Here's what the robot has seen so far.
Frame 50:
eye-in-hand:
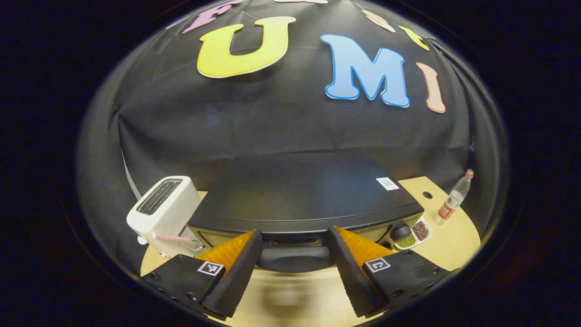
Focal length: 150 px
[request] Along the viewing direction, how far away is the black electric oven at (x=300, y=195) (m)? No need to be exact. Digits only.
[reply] 0.20
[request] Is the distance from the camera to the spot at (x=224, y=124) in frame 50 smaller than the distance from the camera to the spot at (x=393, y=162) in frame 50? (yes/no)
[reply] yes
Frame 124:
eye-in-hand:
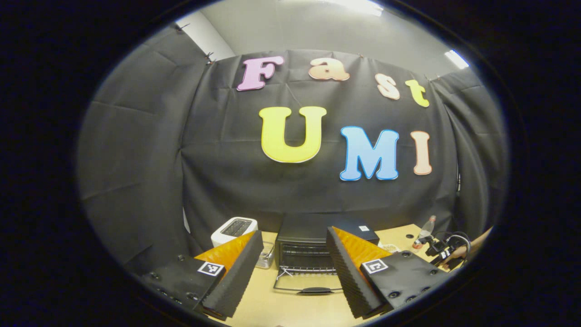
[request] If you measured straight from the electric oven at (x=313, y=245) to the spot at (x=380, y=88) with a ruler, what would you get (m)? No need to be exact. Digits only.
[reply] 1.03
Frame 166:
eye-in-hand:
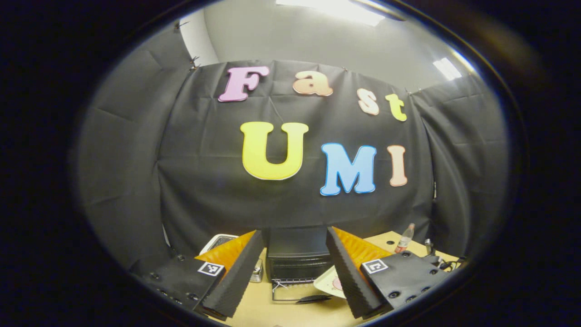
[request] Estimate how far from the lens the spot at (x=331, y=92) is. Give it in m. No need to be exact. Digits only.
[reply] 0.81
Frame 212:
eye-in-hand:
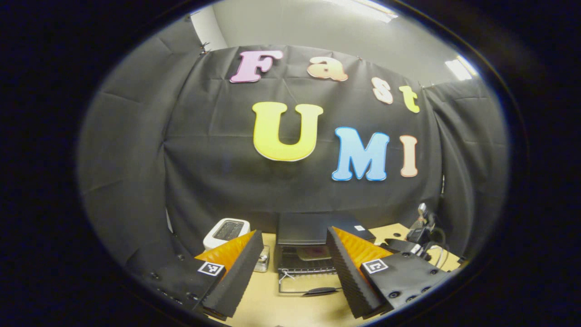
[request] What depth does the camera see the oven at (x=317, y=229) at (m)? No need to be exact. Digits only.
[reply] 0.47
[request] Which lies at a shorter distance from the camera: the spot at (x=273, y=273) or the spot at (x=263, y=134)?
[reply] spot at (x=273, y=273)
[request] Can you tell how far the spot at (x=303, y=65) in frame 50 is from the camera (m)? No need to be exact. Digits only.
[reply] 0.34
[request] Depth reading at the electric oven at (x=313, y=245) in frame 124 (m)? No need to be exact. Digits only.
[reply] 0.38
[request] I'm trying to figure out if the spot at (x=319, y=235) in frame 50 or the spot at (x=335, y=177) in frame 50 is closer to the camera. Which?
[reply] spot at (x=319, y=235) in frame 50
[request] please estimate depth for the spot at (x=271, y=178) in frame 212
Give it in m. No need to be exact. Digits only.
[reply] 0.71
